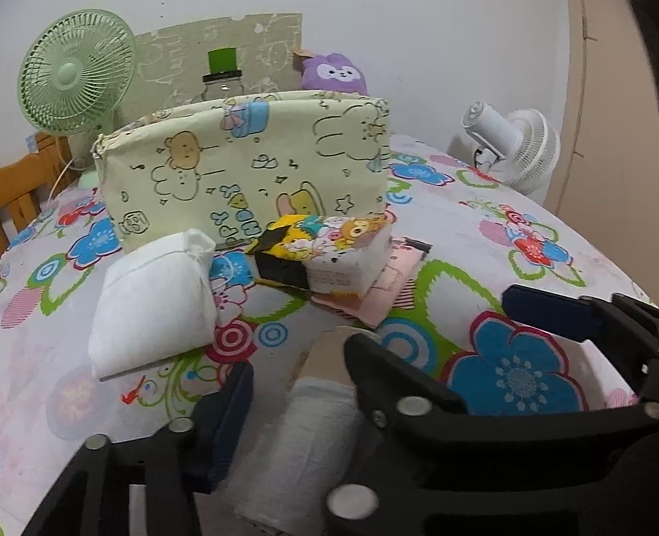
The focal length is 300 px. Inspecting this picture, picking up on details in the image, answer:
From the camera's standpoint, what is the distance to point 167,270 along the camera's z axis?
0.144 metres

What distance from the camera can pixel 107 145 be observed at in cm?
13.0

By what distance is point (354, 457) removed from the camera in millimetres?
92

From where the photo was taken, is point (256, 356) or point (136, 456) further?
point (256, 356)

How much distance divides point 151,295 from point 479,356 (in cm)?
16.7

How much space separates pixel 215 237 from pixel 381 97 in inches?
26.20

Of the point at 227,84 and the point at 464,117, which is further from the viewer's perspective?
the point at 464,117

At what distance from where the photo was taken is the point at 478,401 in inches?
4.45

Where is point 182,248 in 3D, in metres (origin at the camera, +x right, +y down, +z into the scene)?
(-0.085, -0.012, 0.159)

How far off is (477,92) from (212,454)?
102.0cm

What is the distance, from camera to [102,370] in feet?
0.363

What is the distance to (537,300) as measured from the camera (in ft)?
0.399

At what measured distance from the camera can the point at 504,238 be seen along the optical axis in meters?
0.228

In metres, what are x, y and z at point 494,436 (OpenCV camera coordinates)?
(0.030, 0.030, 0.042)

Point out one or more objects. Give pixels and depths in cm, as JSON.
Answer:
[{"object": "roll", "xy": [306, 441], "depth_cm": 8.6}, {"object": "tissue pack", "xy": [340, 252], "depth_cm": 14.6}, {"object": "pink packet", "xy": [389, 290], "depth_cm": 15.9}, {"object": "box", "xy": [236, 168], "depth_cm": 17.3}, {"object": "white pouch", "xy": [155, 310], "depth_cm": 12.5}]

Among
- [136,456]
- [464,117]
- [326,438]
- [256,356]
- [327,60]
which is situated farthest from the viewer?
[464,117]

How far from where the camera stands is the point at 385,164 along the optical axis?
0.203m
